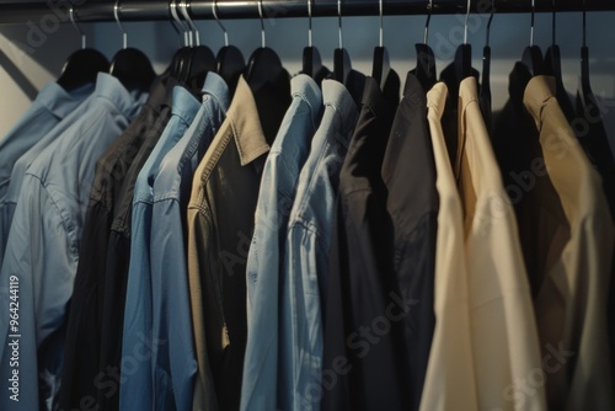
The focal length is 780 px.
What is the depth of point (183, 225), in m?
0.84
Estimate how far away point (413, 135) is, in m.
0.79
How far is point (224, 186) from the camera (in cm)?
85.2
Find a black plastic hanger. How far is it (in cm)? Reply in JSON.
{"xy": [81, 64], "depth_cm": 100.2}
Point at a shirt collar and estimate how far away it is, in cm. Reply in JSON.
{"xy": [246, 124], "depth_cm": 87.0}
